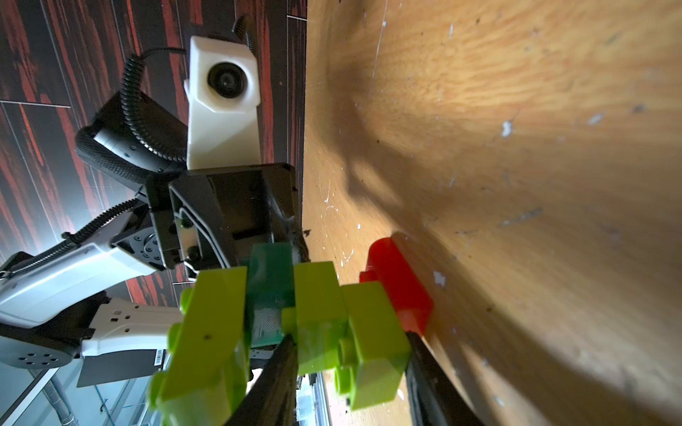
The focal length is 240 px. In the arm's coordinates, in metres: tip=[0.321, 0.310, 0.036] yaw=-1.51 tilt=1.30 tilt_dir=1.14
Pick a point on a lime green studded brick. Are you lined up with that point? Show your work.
Lime green studded brick: at (323, 345)
Where the gripper would land if lowered straight down: (347, 346)
Gap right in the image ~ 0.006 m, after correcting for the viewing angle (in raw pixels, the point is left of the landing spot)
Gap up in the image ~ 0.005 m
Image right, in the arm's axes = (cos(yaw), sin(yaw)) = (cos(-1.51), sin(-1.51)) = (0.061, -0.998)
Image up, in the arm's axes = (-sin(yaw), cos(yaw)) = (0.998, 0.061)
Move = gap right * image right + gap up * image up = 0.006 * (0.061, -0.998) + 0.005 * (0.998, 0.061) = (0.005, -0.006) m
Target = tip + move = (0.321, 0.310) + (0.005, -0.006) = (0.326, 0.304) m
Distance to move = sqrt(0.005**2 + (-0.006)**2) = 0.008 m
Lined up (within 0.02 m)? 0.008 < 0.02, so yes
